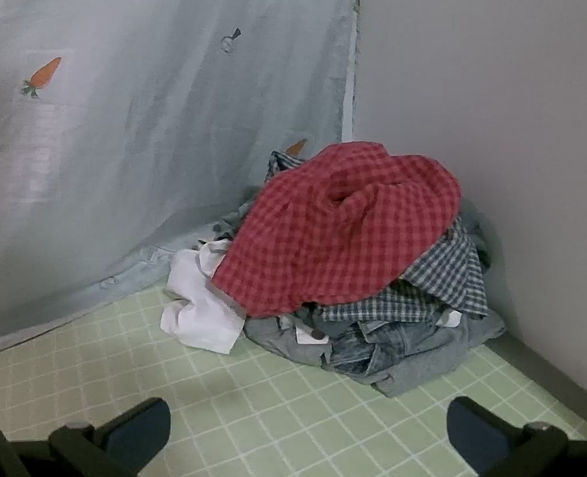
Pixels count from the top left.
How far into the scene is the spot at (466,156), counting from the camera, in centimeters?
57.2
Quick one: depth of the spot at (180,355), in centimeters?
49.9
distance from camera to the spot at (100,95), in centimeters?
55.2
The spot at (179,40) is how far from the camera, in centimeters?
59.2
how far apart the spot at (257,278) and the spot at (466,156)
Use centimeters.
33.9
